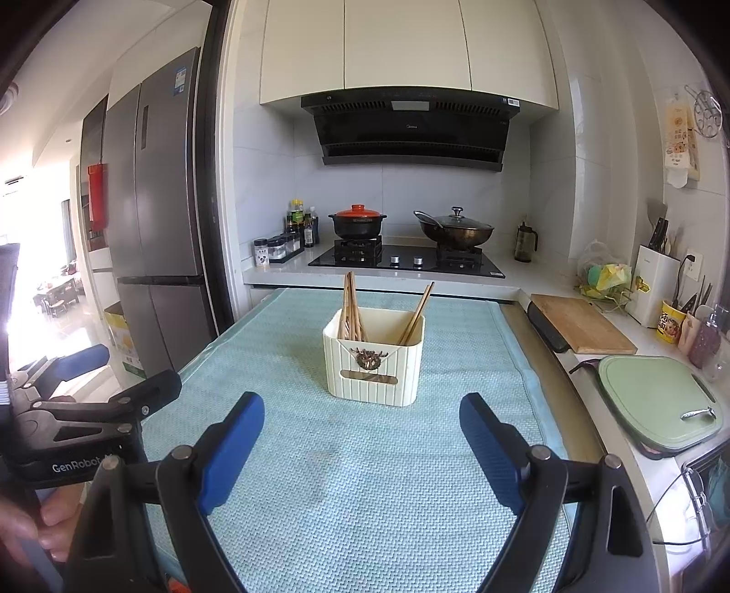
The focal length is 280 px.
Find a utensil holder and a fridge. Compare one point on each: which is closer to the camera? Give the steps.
Utensil holder: pixel (376, 371), depth ≈ 44.7 cm
Fridge: pixel (158, 266), depth ≈ 106.2 cm
Compare the depths: 44.7 < 106.2
Closer: utensil holder
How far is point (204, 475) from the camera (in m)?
0.066
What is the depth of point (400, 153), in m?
1.173
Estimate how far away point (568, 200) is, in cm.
79.0
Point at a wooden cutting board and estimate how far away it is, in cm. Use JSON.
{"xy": [584, 328], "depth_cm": 53.1}
